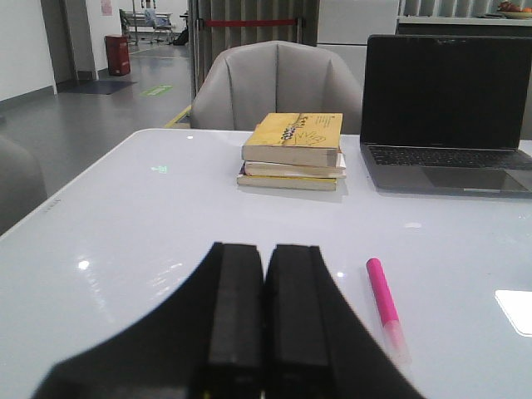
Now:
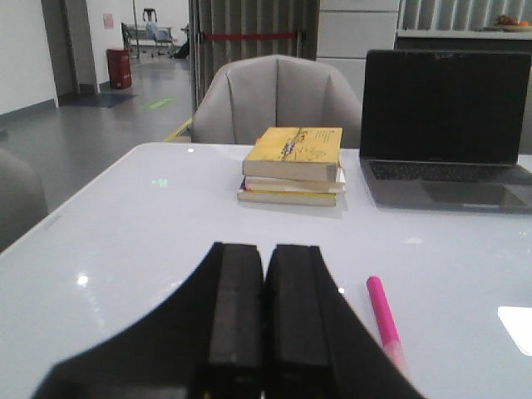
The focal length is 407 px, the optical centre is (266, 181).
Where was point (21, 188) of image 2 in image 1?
[20, 173]
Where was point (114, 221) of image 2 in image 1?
[113, 205]
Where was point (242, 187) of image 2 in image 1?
[241, 172]
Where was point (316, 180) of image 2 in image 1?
[316, 165]
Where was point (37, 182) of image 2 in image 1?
[36, 167]
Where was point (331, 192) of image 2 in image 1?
[331, 177]
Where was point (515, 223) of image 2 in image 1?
[515, 207]
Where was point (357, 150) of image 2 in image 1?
[357, 136]
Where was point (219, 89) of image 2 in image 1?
[219, 75]
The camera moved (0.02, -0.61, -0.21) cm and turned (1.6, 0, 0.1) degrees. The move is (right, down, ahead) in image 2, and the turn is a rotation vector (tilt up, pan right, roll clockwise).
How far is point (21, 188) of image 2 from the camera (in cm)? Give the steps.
Same point in image 1: (20, 173)
Lens distortion: small
Corrected for the turn = (20, 173) rotated by (-1.6, 0, -0.1) degrees = (20, 185)
Disparity in y = 185 - 188 = -3 px, too small to triangulate
Depth by eye ≈ 72.3 cm
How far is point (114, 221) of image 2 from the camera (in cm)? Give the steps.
Same point in image 1: (113, 205)
Lens distortion: small
Corrected for the turn = (113, 205) rotated by (-1.6, 0, -0.1) degrees = (113, 217)
Disparity in y = 217 - 221 = -4 px, too small to triangulate
Depth by eye ≈ 56.8 cm
